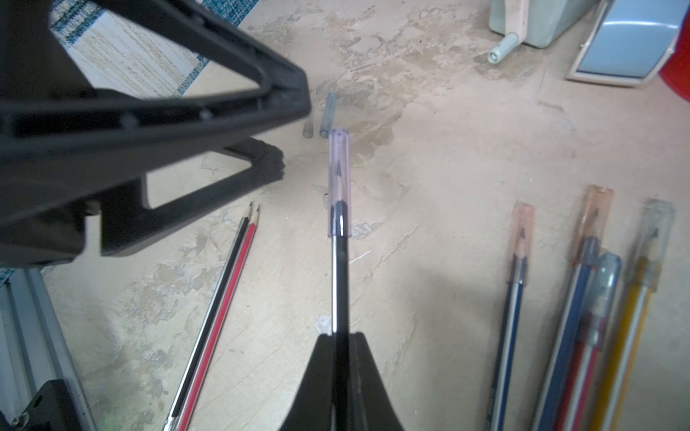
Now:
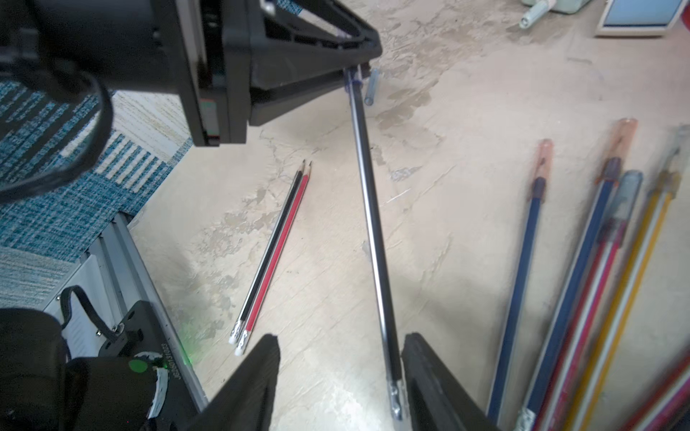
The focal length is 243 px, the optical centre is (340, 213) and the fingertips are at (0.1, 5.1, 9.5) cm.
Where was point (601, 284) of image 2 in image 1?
[582, 398]
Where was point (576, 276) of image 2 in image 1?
[555, 383]
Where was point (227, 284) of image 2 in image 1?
[159, 361]
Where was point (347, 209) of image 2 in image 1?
[300, 272]
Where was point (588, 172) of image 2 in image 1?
[562, 247]
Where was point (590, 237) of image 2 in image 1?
[569, 335]
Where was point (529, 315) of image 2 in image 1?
[505, 427]
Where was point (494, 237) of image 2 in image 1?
[463, 322]
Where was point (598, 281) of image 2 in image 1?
[579, 394]
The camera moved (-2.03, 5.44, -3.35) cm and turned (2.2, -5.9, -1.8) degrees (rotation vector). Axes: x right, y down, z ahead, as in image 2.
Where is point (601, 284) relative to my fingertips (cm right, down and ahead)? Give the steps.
Same point in image 1: (582, 398)
Lens distortion: small
With the camera's turn undone = (582, 398) rotated by (-2.2, 5.9, 1.8) degrees = (640, 447)
Shift in y = 447 - 284 = 163 px
Pixels from centre = 447 - 213 = 234 px
Depth = (focal length * move down - pixels from centre * move ahead) / shift = (243 * 5.44 - 234 * (-3.35)) / 163 = (1321.92 - (-783.9)) / 163 = 2105.82 / 163 = 12.9 cm
Right of the camera ~ 13.9 cm
Down from the camera ~ 3.5 cm
From the fingertips = (right, down, depth) - fingertips = (13.9, 3.5, 12.9) - (0.1, 5.1, 9.5) = (13.8, -1.6, 3.4) cm
If I closed now, would that point be between the fingertips? no
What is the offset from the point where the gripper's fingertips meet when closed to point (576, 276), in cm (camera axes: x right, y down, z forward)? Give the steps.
Same point in image 1: (555, 383)
Lens distortion: small
With the camera's turn undone = (555, 383) rotated by (-2.2, 5.9, 1.8) degrees = (606, 425)
Shift in y = 425 - 276 = 149 px
Pixels from centre = 425 - 213 = 212 px
Depth = (focal length * move down - pixels from centre * move ahead) / shift = (243 * 5.44 - 212 * (-3.35)) / 149 = (1321.92 - (-710.2)) / 149 = 2032.12 / 149 = 13.6 cm
Right of the camera ~ 13.3 cm
Down from the camera ~ 3.3 cm
From the fingertips = (right, down, depth) - fingertips = (13.3, 3.3, 13.6) - (0.1, 5.1, 9.5) = (13.2, -1.8, 4.1) cm
If I closed now, would that point be between the fingertips? no
